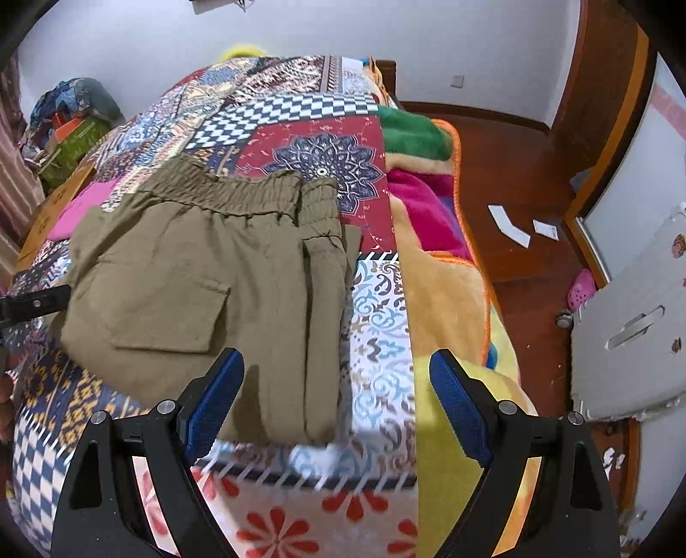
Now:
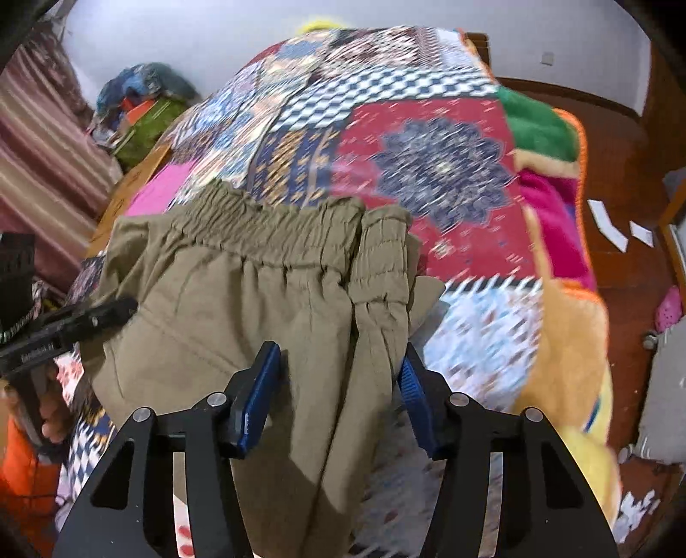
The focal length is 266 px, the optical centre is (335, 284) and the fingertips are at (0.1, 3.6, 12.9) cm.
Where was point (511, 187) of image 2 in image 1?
[379, 183]
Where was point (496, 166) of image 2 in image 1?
[367, 167]
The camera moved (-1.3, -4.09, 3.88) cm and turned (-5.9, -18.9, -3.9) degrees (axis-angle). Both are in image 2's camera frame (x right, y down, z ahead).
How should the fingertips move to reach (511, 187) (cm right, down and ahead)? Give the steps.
Match in image 1: (379, 183)
Lens distortion: too large to triangulate
Estimated depth ≈ 16.9 cm
Right of the camera ≈ 14.2 cm
Down from the camera ≈ -7.8 cm
From the fingertips = (right, down, depth) - fingertips = (14.2, -7.8, 16.9) - (0.1, 3.6, 12.9) = (14.1, -11.4, 4.0) cm
Is that point where the fingertips would close? no
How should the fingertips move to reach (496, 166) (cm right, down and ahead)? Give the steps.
Match in image 1: (367, 167)
Lens distortion: too large to triangulate
Estimated depth ≈ 17.5 cm
Right of the camera ≈ 13.4 cm
Down from the camera ≈ -9.8 cm
From the fingertips = (right, down, depth) - fingertips = (13.4, -9.8, 17.5) - (0.1, 3.6, 12.9) = (13.3, -13.4, 4.6) cm
Is that point where the fingertips would close? no
